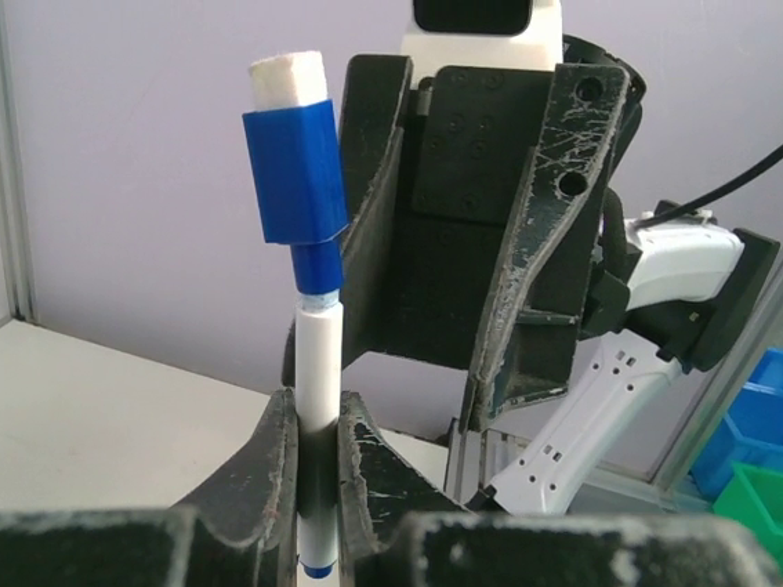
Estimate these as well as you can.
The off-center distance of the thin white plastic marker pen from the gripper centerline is four millimetres to the left.
